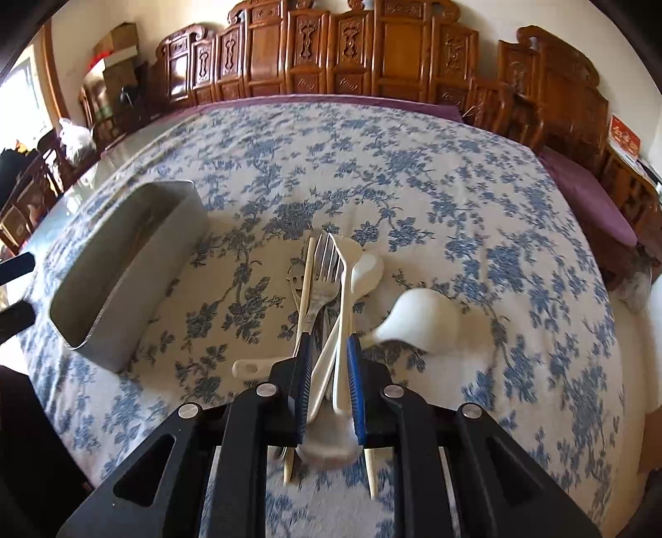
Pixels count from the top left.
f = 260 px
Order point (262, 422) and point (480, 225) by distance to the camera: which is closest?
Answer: point (262, 422)
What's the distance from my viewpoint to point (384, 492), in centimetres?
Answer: 11.6 cm
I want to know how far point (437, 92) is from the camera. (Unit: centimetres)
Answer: 85.4 cm
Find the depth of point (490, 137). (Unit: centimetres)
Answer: 43.7 cm
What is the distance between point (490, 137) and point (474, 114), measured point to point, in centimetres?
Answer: 46.0 cm
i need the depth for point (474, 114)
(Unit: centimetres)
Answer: 71.9 cm
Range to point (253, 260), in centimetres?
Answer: 23.2 cm
